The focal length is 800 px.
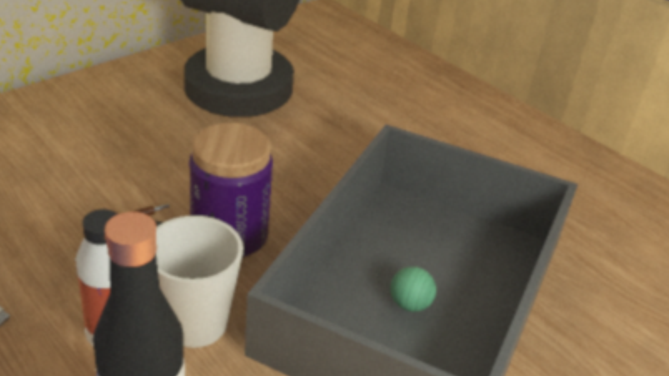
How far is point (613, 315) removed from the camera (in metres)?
0.786

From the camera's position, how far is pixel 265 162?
29.18 inches

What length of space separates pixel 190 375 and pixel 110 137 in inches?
14.70

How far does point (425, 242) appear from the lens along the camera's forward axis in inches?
32.95

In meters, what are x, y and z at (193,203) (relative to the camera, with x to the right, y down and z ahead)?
(-0.135, 0.015, 0.762)

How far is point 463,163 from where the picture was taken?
2.795ft

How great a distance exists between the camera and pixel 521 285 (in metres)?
0.801

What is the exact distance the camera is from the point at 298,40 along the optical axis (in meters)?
1.176

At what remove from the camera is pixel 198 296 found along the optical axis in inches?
25.44

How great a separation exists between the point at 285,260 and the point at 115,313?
22.2cm

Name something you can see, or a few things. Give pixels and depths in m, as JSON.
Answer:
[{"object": "ball", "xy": [413, 288], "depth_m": 0.731}, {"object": "cup", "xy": [197, 260], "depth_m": 0.715}, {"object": "jar", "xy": [233, 180], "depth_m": 0.728}]

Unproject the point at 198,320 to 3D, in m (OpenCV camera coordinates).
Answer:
(-0.114, 0.111, 0.669)

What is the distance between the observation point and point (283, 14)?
3.146 feet
